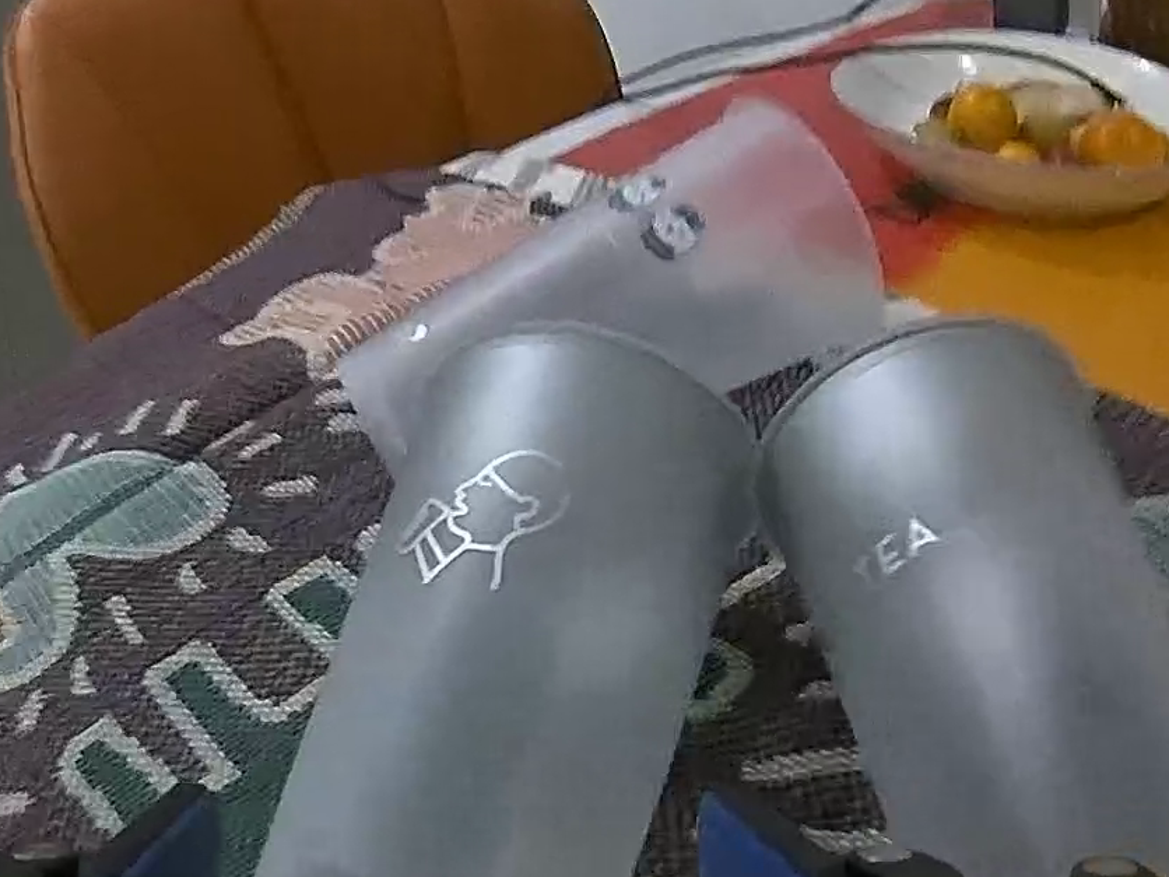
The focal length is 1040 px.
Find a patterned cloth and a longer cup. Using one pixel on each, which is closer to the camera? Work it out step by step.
Patterned cloth: at (88, 607), depth: about 31.1 cm
Longer cup: at (476, 783), depth: about 17.0 cm
Comparison: 17.0 < 31.1
Answer: longer cup
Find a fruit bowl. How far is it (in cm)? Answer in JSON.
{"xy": [888, 90], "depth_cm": 44.7}
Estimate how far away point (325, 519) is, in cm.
32.0
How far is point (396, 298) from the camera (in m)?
0.395
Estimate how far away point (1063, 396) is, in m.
0.179
